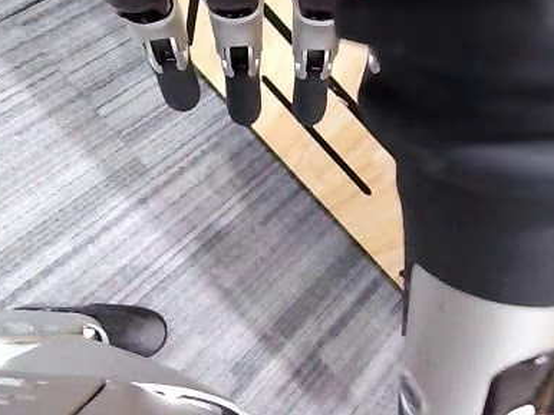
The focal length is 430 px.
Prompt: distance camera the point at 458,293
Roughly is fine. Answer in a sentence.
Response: The distance from the camera to the point at 458,293 is 8 cm.

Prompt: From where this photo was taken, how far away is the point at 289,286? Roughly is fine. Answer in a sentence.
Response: The camera sees the point at 289,286 at a depth of 68 cm.

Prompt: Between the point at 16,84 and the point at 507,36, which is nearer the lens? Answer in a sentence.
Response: When the point at 507,36 and the point at 16,84 are compared by distance to the camera, the closer is the point at 507,36.

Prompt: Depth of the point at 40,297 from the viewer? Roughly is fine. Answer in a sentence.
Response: The camera is separated from the point at 40,297 by 59 cm.

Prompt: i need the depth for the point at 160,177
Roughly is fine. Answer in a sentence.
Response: Judging by eye, the point at 160,177 is 67 cm from the camera.

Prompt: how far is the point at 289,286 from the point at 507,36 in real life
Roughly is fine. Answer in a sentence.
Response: The real-world distance between the point at 507,36 and the point at 289,286 is approximately 65 cm.

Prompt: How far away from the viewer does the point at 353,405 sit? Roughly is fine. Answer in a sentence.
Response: The camera sees the point at 353,405 at a depth of 66 cm.

